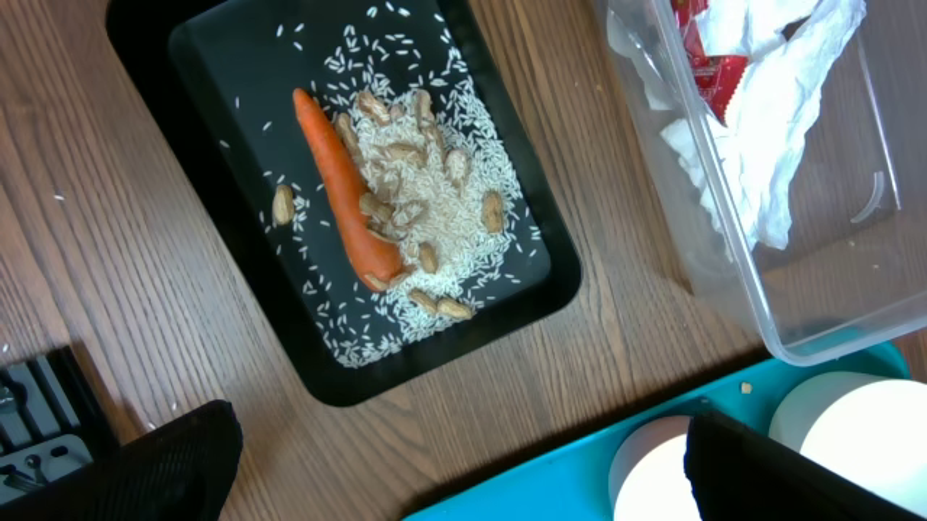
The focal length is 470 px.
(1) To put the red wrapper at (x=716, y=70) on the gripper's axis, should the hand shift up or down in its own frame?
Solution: up
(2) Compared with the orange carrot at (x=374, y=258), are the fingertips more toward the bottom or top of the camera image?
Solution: bottom
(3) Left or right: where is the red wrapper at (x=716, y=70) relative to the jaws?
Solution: right
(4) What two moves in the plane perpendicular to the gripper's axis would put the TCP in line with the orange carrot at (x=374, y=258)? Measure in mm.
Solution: left 59 and down 59
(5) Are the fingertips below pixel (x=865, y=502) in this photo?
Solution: no
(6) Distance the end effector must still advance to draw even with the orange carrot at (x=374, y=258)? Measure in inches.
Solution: 8.0
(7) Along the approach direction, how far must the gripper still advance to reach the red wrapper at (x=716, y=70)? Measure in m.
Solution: 0.214
